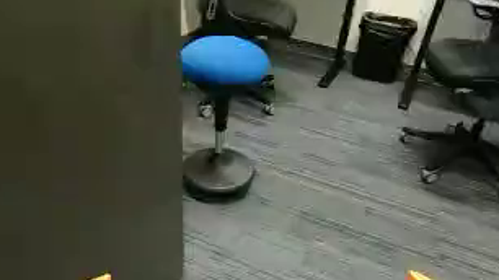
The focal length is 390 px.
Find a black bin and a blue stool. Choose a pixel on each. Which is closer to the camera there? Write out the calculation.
Black bin: pixel (385, 36), depth ≈ 261.2 cm
Blue stool: pixel (222, 65), depth ≈ 123.5 cm
Comparison: 123.5 < 261.2
Answer: blue stool
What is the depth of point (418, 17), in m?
2.648
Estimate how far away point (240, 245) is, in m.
1.418
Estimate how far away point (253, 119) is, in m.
2.177
